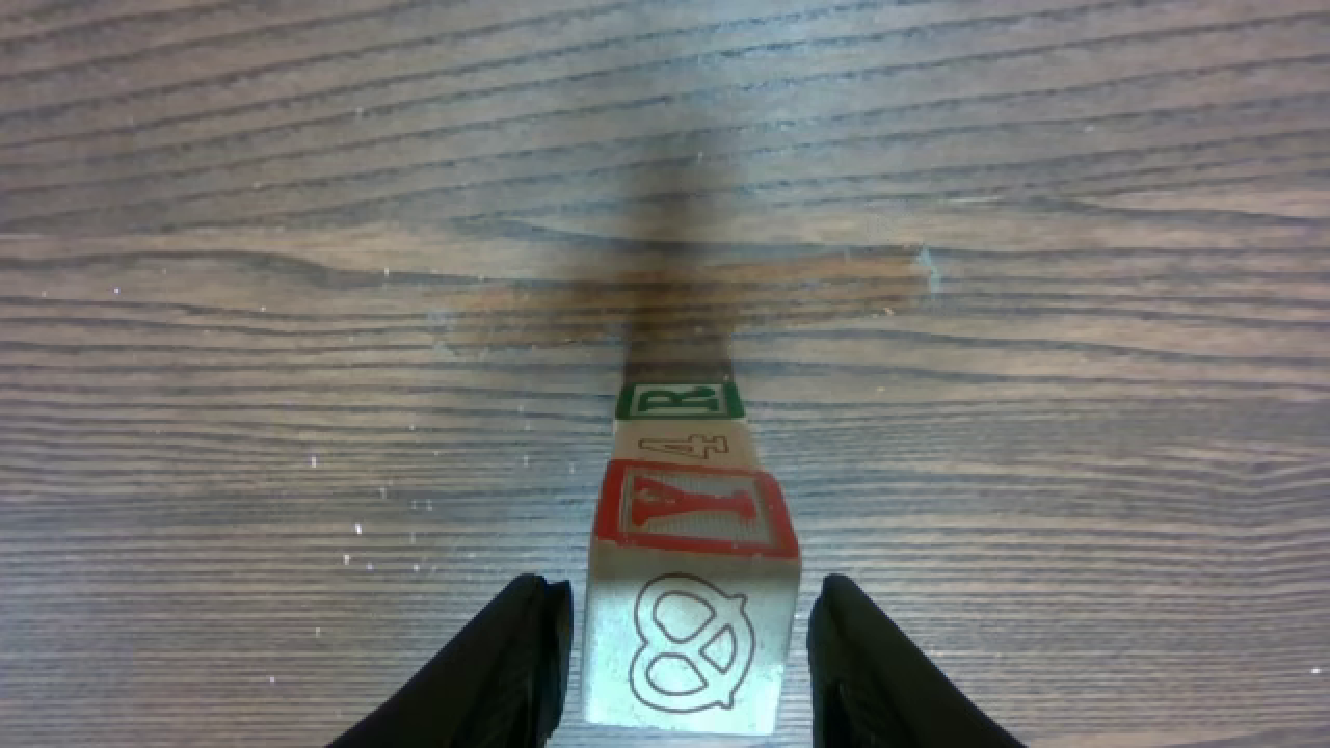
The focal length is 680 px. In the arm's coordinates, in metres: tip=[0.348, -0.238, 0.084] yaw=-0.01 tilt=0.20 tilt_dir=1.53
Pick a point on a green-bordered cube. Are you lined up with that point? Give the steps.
Green-bordered cube: pixel (676, 402)
Going straight down, the gripper lands at: (661, 614)
Error right in the picture ≈ 0.004 m
Error up in the picture ≈ 0.009 m
Picture right, in the arm's axes = (cos(yaw), sin(yaw)) = (cos(-0.01), sin(-0.01)) = (1.000, -0.010)
Picture up, in the arm's axes = (-sin(yaw), cos(yaw)) = (0.010, 1.000)
Move = error right * picture right + error up * picture up = 0.004 * (1.000, -0.010) + 0.009 * (0.010, 1.000) = (0.004, 0.009) m
New position = tip + move = (0.348, -0.238) + (0.004, 0.009) = (0.352, -0.229) m
Length of the move = sqrt(0.004^2 + 0.009^2) = 0.010 m
Lined up (within 0.02 m)? 0.010 < 0.02, so yes
